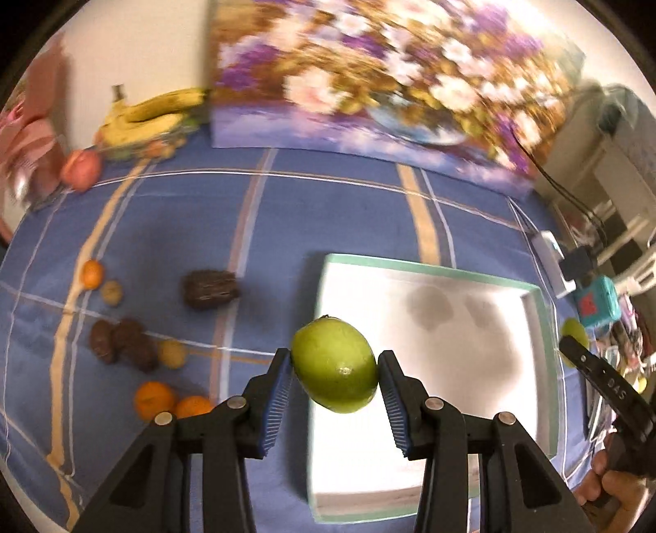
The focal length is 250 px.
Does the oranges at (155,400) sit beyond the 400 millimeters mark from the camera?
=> No.
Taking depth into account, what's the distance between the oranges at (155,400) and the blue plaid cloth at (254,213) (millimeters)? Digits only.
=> 218
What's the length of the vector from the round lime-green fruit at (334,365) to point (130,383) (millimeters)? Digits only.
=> 213
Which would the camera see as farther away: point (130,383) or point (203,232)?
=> point (203,232)
